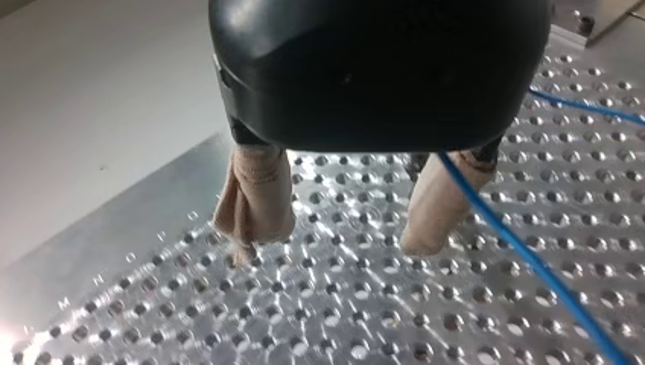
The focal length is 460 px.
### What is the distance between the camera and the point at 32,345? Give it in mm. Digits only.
237

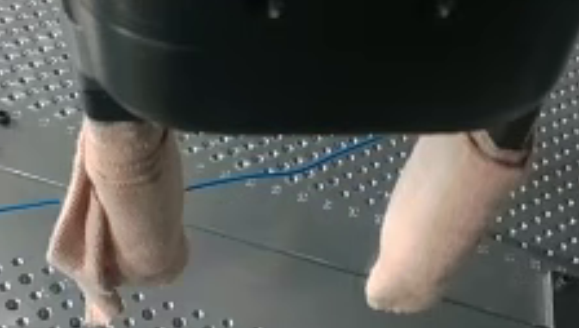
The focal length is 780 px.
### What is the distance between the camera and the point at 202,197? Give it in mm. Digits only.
562

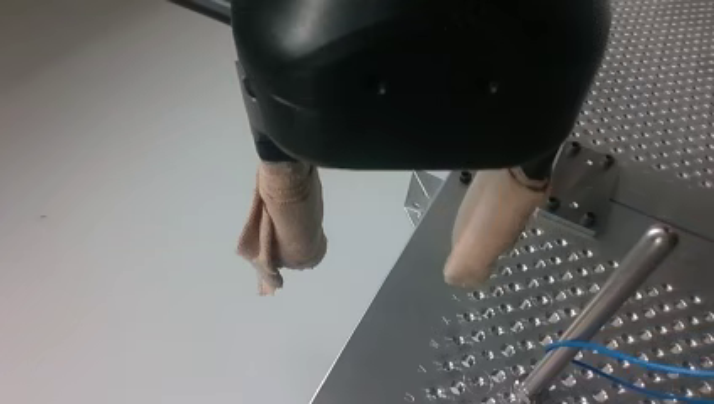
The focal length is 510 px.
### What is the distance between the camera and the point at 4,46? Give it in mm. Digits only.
569

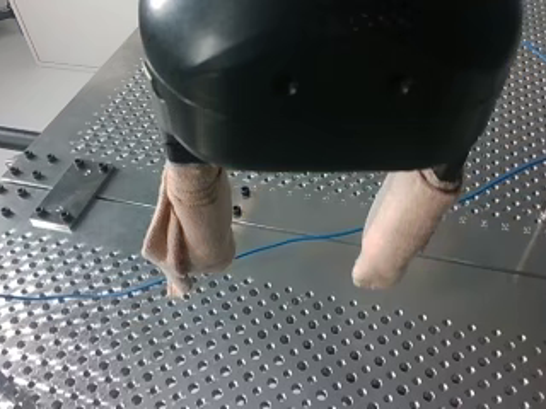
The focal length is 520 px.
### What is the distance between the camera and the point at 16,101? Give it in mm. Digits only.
1882

